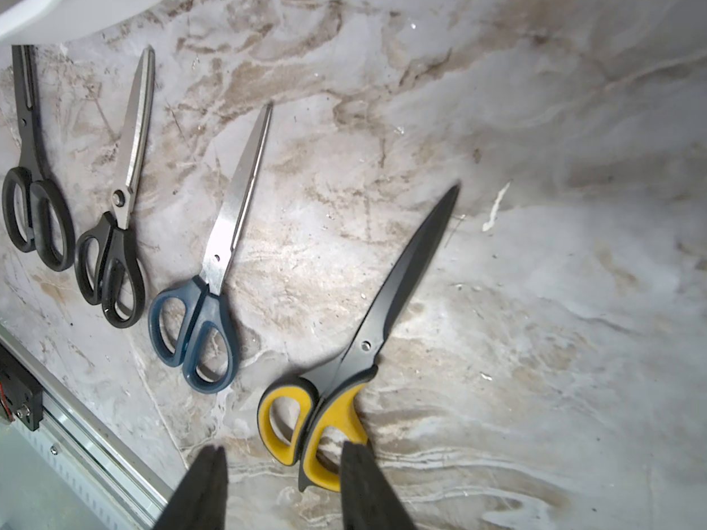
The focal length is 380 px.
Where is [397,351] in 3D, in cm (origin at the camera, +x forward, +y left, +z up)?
(18.5, -1.8, -3.7)

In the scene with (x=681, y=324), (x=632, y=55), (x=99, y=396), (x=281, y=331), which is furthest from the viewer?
(x=99, y=396)

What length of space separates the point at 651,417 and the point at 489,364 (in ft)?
0.170

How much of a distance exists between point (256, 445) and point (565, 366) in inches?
7.12

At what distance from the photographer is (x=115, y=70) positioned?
0.603 feet

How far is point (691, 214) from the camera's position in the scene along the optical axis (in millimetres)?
133

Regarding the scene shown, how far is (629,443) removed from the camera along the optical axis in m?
0.164

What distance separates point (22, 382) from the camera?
1.087 ft

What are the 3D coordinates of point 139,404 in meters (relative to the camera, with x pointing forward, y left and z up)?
(0.282, 0.171, -0.104)

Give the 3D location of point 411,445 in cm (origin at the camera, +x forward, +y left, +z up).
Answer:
(20.0, -2.6, -8.3)

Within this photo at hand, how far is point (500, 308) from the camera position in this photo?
16.2 centimetres

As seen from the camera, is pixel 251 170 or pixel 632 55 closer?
pixel 632 55

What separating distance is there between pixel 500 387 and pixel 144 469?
305 millimetres

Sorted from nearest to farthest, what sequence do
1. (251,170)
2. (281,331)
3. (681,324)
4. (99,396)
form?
(681,324), (251,170), (281,331), (99,396)

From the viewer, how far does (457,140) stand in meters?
0.146

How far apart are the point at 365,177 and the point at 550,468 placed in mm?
136

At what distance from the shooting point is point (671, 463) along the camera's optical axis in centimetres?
16.2

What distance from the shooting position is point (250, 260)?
19.7 cm

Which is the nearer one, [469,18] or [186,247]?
[469,18]

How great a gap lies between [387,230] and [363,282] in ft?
0.086

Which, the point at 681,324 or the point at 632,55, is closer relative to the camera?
the point at 632,55

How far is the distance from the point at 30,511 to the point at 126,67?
0.612 meters

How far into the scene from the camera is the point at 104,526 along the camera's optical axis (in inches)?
14.87
